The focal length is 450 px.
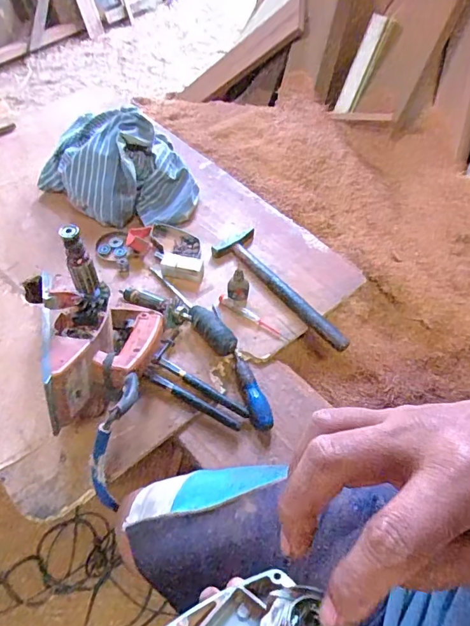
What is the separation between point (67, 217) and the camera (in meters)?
0.845

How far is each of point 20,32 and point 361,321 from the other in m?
2.521

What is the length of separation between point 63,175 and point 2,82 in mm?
1963

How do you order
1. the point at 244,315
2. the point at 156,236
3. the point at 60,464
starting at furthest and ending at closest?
the point at 156,236 > the point at 244,315 > the point at 60,464

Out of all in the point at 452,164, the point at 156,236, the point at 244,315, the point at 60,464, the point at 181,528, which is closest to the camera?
the point at 181,528

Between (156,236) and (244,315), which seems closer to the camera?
(244,315)

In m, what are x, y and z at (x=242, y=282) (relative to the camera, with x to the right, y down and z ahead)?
(0.013, -0.049, 0.706)

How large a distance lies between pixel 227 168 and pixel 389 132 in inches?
16.00

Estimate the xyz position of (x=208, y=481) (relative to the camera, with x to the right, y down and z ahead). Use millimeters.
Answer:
(-31, 195, 519)

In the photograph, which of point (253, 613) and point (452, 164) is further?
point (452, 164)

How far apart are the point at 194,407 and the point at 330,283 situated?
0.318 metres

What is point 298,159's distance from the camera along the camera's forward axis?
0.971 meters

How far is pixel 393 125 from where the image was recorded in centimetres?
104.3

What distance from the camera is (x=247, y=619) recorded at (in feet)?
0.929

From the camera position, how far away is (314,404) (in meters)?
0.650

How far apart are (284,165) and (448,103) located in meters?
0.414

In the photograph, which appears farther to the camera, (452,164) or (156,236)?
(452,164)

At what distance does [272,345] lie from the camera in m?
0.698

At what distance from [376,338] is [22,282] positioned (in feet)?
2.062

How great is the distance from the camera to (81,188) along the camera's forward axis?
0.799m

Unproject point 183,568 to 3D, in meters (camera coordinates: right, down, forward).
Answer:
(-0.054, 0.265, 0.465)

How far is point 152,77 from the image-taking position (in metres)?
2.381

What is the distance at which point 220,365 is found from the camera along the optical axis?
2.209 feet
